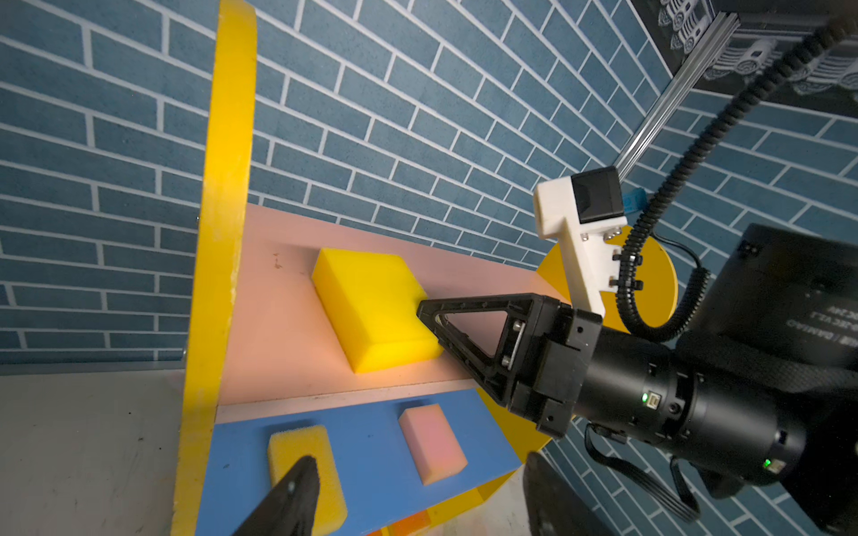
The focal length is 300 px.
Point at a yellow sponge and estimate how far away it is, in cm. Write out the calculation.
Pixel: (371, 293)
Endpoints: (358, 252), (393, 366)
Span in pixels = sqrt((393 - 358)^2 + (366 - 252)^2) = 119 px
Actual span ≈ 8.6 cm
Distance = focal length * actual span / span in pixels = 300 * 8.6 / 119 = 21.7 cm
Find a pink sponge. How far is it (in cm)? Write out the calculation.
Pixel: (436, 451)
Endpoints: (410, 450), (453, 433)
Span in pixels = sqrt((453 - 410)^2 + (450 - 433)^2) = 46 px
Actual span ≈ 7.5 cm
Distance = focal length * actual span / span in pixels = 300 * 7.5 / 46 = 48.9 cm
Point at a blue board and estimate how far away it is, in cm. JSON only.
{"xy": [385, 492], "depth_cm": 39.9}
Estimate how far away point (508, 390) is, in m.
0.160
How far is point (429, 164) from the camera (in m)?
0.556
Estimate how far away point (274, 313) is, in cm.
18.6
